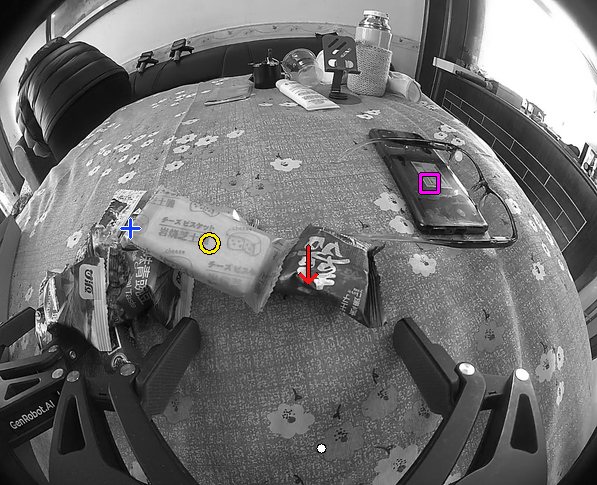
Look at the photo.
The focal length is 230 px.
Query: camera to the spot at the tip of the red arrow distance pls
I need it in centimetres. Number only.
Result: 9.8
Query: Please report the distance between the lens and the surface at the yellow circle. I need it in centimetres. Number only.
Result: 10.8
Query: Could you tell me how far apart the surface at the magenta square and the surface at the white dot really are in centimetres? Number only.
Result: 20.8
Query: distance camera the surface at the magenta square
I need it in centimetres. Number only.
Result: 17.3
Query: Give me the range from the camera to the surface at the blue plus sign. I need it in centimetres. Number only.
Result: 10.2
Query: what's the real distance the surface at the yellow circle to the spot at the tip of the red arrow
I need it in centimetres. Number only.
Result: 5.2
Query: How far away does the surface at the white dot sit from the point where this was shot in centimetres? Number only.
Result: 7.5
